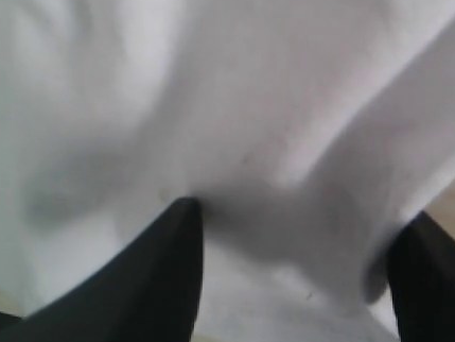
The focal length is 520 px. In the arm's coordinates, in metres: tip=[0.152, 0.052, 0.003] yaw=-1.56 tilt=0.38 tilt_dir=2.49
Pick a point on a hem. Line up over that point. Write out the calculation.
Hem: pixel (317, 237)
Where the gripper would land: (306, 222)
Gap right in the picture ≈ 0.003 m
Gap up in the picture ≈ -0.004 m
Picture right, in the arm's axes = (cos(yaw), sin(yaw)) = (cos(-1.56), sin(-1.56)) = (0.011, -1.000)
Picture up, in the arm's axes = (-sin(yaw), cos(yaw)) = (1.000, 0.011)
Move = gap right × picture right + gap up × picture up = 0.003 × (0.011, -1.000) + (-0.004) × (1.000, 0.011) = (-0.004, -0.003) m
Target = tip + move = (0.152, 0.052) + (-0.004, -0.003) = (0.148, 0.049) m
Length of the move = √((-0.004)² + (-0.003)²) = 0.005 m
Lined up before the move (within 0.02 m)? 0.005 < 0.02, so yes
